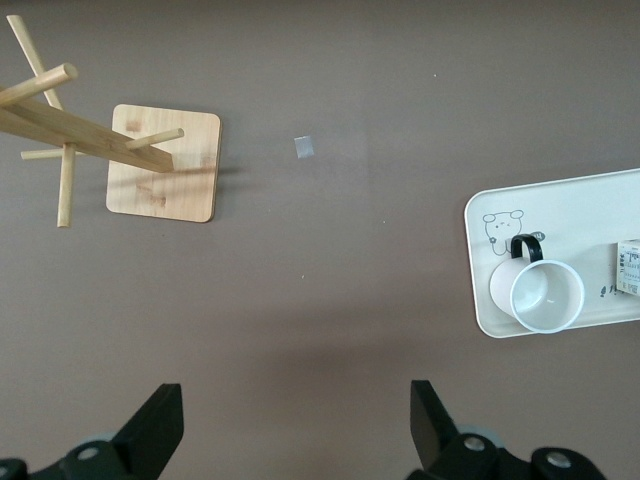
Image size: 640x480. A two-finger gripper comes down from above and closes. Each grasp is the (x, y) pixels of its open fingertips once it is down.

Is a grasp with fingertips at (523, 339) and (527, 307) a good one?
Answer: Yes

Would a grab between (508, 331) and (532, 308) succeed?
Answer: Yes

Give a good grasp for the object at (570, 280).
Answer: [[495, 264], [527, 293]]

